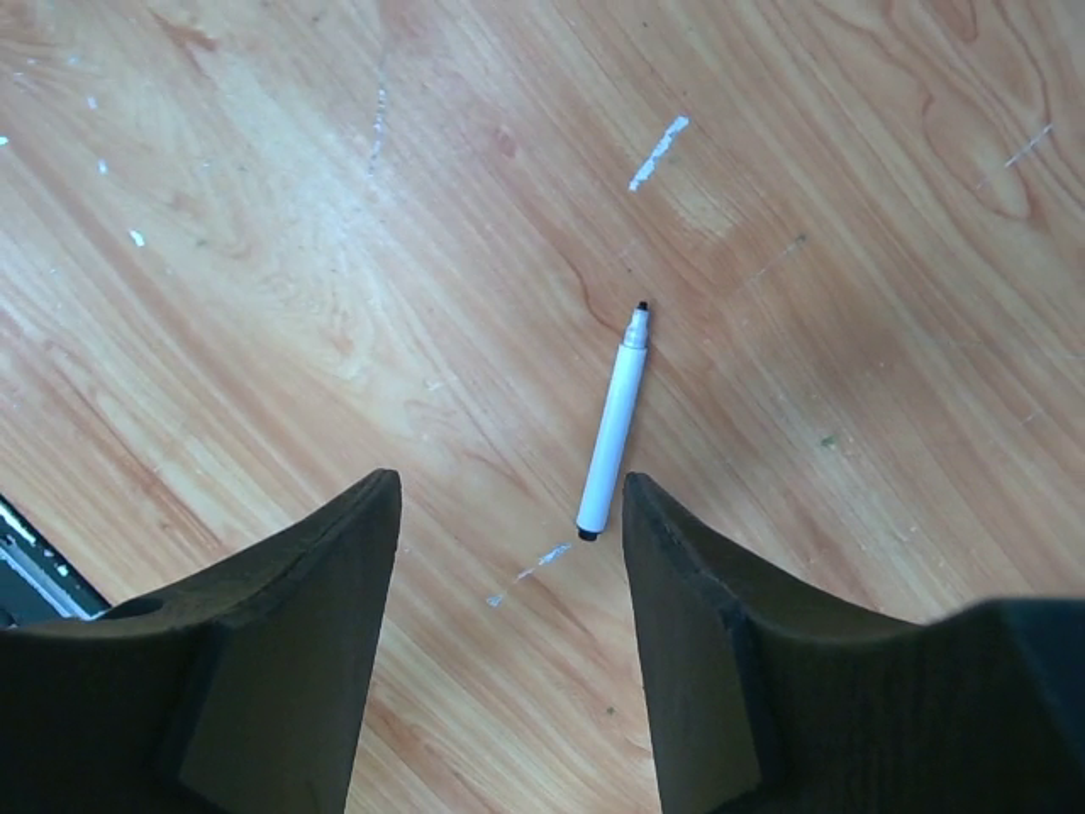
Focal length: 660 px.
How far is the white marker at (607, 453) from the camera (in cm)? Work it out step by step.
Actual span: about 8.5 cm
Endpoints: (587, 540), (644, 303)
Span in pixels = sqrt((644 - 587)^2 + (540 - 303)^2) = 244 px
Distance = focal length * actual span / span in pixels = 660 * 8.5 / 244 = 23.0 cm
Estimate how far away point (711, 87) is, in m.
0.194
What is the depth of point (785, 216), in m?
0.200
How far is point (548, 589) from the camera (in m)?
0.250
